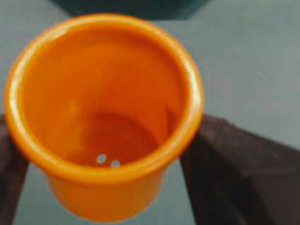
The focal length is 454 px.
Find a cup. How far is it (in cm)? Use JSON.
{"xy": [105, 109], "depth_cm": 16.1}
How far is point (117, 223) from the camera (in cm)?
21.4
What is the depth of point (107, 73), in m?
0.152
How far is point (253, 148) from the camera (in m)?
0.099
